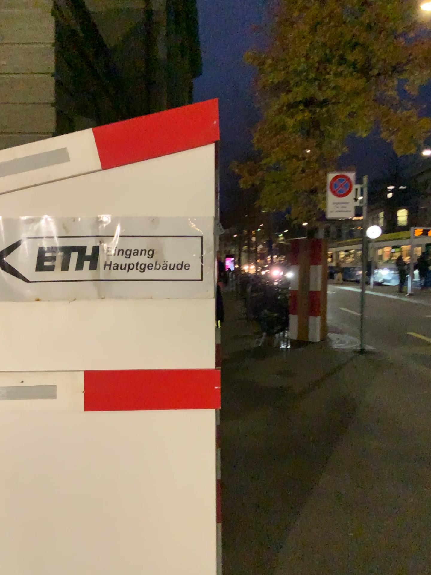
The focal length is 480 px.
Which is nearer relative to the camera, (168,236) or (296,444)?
(168,236)

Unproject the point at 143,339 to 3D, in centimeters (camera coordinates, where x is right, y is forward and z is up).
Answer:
(-26, 175, -21)

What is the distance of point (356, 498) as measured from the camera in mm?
3039

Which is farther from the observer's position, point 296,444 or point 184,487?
point 296,444

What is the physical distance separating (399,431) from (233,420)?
1515 millimetres

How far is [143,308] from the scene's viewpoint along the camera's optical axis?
5.73 ft

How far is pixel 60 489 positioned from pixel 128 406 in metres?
0.41

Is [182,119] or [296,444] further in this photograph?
[296,444]

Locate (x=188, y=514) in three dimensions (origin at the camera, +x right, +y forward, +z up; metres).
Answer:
(-0.10, 1.76, -0.86)

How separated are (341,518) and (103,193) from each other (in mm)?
2328

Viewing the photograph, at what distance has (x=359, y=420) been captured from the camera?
4.54 meters

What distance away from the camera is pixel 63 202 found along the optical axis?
5.67ft

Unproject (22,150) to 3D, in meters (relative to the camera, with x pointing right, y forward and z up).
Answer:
(-0.68, 1.68, 0.46)

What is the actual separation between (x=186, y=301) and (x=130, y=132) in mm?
636

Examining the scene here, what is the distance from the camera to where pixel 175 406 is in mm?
1730

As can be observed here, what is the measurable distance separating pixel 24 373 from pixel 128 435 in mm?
444

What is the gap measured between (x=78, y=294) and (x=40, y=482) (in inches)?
28.1

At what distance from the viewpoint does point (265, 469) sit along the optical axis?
3.45 metres

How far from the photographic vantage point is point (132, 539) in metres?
1.77

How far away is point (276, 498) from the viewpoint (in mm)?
3029

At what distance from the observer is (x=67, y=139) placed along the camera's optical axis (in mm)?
1705
